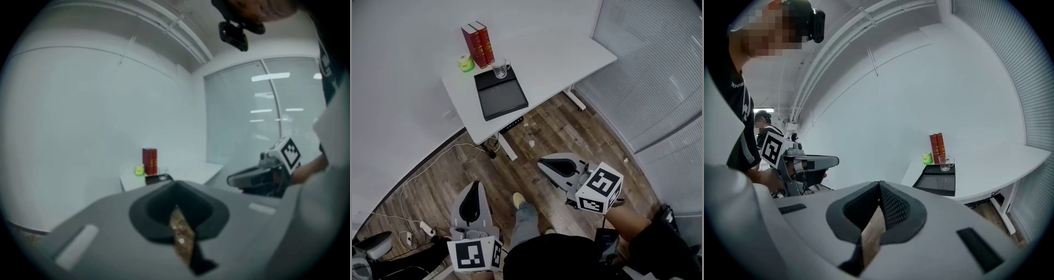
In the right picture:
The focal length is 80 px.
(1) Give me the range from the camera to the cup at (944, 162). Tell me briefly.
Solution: 18.0 in.
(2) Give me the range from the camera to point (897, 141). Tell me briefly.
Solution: 37.8 in.
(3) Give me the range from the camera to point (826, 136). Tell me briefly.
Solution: 68.4 in.
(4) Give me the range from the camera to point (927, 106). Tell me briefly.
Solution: 29.9 in.
